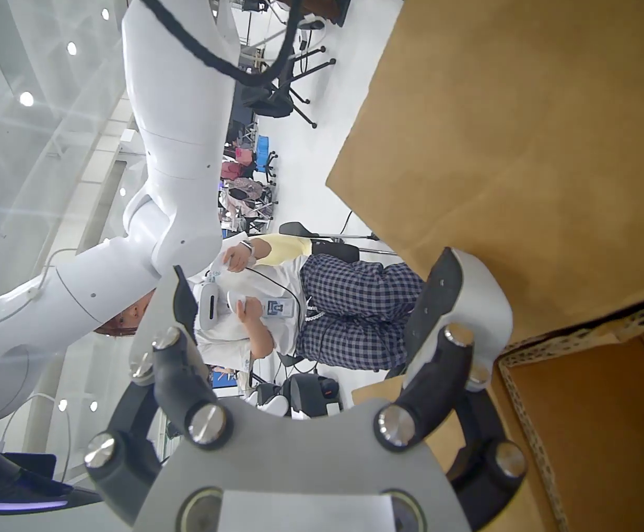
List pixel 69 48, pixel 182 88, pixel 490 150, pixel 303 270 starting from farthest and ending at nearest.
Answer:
1. pixel 69 48
2. pixel 303 270
3. pixel 182 88
4. pixel 490 150

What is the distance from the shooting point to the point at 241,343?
0.874 metres

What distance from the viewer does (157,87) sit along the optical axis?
174mm

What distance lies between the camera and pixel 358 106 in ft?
5.606

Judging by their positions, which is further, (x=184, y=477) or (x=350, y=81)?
(x=350, y=81)

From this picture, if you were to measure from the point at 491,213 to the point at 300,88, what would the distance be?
3474 mm

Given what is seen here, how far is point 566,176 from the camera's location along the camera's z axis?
83 millimetres

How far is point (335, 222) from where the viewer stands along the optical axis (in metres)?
1.998

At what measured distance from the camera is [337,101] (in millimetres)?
2005

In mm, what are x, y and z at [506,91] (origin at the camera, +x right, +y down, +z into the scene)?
(72, -68, 90)

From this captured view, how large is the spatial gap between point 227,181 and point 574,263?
4130mm

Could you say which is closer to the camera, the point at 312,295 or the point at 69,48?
the point at 312,295

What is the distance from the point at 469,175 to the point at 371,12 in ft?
7.479

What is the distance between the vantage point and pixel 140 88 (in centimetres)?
17.2

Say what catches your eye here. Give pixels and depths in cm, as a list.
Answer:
- cardboard (509, 118): 9.3 cm

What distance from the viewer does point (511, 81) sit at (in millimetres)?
88

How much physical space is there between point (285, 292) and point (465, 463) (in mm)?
809

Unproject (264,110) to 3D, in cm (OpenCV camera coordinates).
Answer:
(-58.8, -154.7, 234.7)
